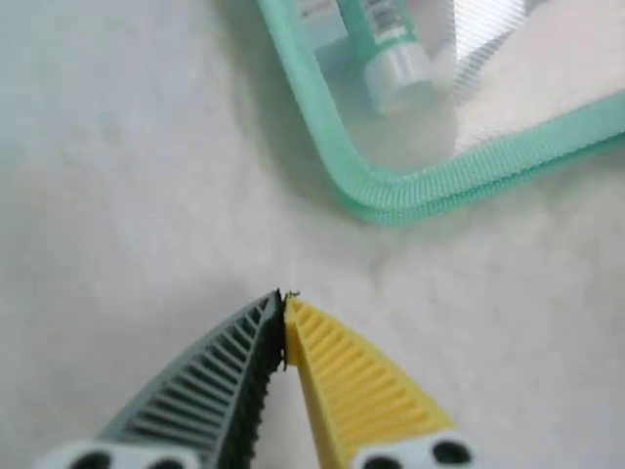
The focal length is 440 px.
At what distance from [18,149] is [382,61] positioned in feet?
0.443

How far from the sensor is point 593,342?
0.139 m

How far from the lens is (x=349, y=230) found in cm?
15.1

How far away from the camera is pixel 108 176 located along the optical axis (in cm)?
16.0

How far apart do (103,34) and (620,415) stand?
0.715 ft

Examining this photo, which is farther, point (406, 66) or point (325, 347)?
point (406, 66)

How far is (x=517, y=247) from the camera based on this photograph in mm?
145

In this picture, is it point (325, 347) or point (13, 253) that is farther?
point (13, 253)

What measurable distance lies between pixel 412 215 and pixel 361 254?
0.85 inches

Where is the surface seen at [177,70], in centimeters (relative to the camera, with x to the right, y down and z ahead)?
(-5.0, -6.2, 16.5)

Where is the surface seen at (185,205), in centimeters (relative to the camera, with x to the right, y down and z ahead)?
(-4.5, -1.1, 15.7)

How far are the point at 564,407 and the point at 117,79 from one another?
0.188m

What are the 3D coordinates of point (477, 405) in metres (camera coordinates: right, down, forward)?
(0.051, 0.053, 0.138)

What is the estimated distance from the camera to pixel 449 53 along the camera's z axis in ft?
0.517

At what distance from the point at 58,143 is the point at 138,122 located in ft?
0.101

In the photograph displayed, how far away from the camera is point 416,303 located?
145mm

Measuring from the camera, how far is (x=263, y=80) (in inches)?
6.25

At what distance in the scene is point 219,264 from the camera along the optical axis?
5.99 inches

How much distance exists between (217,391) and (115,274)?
83 mm

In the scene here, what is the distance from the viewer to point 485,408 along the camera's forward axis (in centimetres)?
13.8
